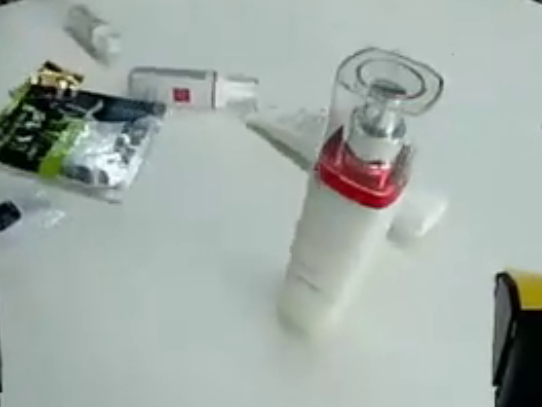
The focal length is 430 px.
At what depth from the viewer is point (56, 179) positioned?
31.7 cm

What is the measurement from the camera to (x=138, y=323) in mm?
254

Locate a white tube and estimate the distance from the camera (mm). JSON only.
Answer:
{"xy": [296, 132], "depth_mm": 369}

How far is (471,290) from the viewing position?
0.961ft

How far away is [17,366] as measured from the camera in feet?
0.711

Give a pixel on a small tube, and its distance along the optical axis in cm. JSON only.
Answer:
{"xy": [91, 31], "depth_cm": 44.0}

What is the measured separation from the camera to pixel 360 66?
0.165m

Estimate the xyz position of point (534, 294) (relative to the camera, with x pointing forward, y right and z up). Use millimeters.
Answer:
(93, 65, -27)

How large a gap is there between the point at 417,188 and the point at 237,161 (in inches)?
5.86

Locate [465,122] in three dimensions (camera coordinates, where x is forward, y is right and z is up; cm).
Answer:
(43.3, 21.1, 7.8)

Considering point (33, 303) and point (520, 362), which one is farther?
point (33, 303)

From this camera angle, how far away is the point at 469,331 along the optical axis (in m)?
0.270

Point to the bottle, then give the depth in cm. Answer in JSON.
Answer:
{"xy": [347, 200], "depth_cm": 18.2}

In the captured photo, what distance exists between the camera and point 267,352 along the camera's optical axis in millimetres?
254

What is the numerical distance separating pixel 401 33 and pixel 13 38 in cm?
53.7

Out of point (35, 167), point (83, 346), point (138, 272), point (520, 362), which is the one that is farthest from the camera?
point (35, 167)

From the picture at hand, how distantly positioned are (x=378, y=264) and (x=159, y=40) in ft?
1.214

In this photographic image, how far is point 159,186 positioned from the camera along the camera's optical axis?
33.2 centimetres

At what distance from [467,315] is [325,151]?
0.181m

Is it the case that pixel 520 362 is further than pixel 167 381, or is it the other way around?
pixel 167 381
